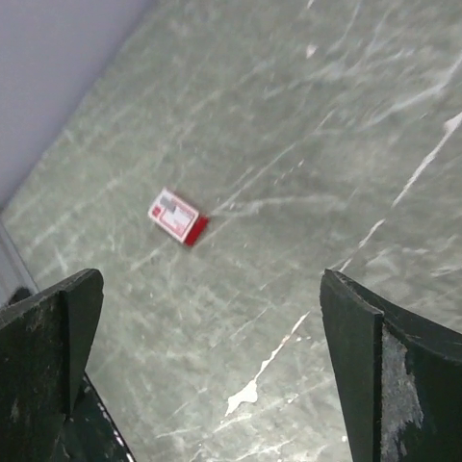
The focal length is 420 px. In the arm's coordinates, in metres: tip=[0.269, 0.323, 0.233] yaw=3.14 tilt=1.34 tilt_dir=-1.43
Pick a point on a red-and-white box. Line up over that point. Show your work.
Red-and-white box: pixel (177, 217)
Where the gripper would land: (363, 356)
Offset right in the image ~ -0.173 m
Offset up in the image ~ 0.155 m
Image right, in the arm's axes = (cos(yaw), sin(yaw)) = (cos(3.14), sin(3.14)) = (-1.000, 0.002)
Image up, in the arm's axes = (-sin(yaw), cos(yaw)) = (-0.002, -1.000)
Move = offset right * image right + offset up * image up = -0.173 * (-1.000, 0.002) + 0.155 * (-0.002, -1.000) = (0.173, -0.155) m
Target = tip + move = (0.269, 0.323) + (0.173, -0.155) = (0.442, 0.168) m
Distance to move = sqrt(0.173**2 + (-0.155)**2) = 0.232 m
Already lined up (within 0.02 m)? 0.232 >= 0.02, so no
